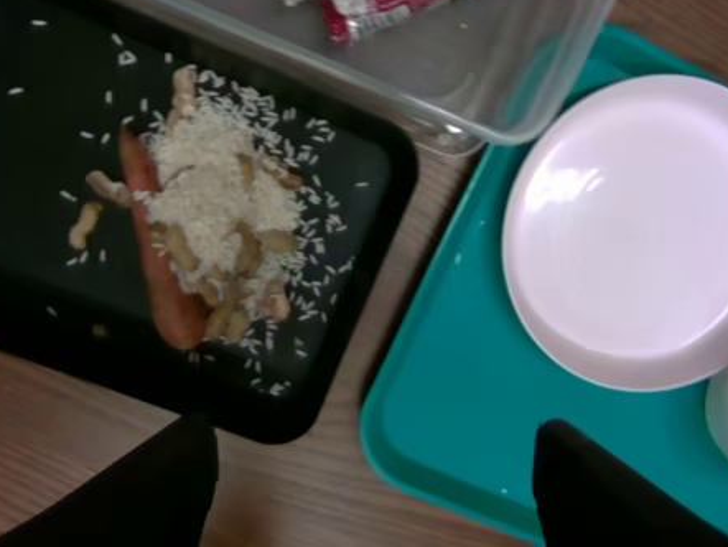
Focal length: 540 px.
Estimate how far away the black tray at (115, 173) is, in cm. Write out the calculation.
Physical size ≈ 19.7 cm
Endpoints: (46, 365), (168, 28)
Size in the image = √((168 − 46)² + (365 − 28)²) = 358 px
Depth = focal length × physical size ÷ size in the image = 540 × 19.7 ÷ 358 = 29.7 cm
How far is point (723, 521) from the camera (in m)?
0.368
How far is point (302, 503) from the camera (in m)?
0.344
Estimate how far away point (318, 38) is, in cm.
29.6
